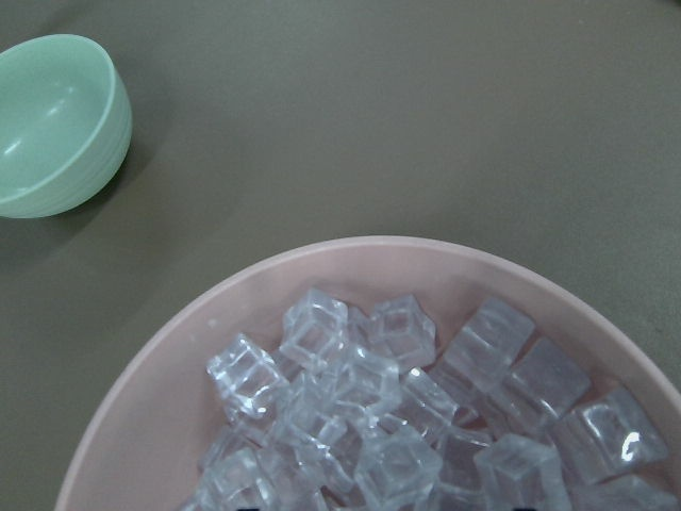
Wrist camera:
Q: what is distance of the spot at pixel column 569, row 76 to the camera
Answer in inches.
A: Maybe 12 inches.
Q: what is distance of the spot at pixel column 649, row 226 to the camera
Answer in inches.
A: Maybe 10 inches.
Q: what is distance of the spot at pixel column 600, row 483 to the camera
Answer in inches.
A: Maybe 6 inches.
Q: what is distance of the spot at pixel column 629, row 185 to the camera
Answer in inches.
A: Maybe 11 inches.
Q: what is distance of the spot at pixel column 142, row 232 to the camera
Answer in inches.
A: Maybe 13 inches.
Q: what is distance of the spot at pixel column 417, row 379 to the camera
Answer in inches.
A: Maybe 7 inches.
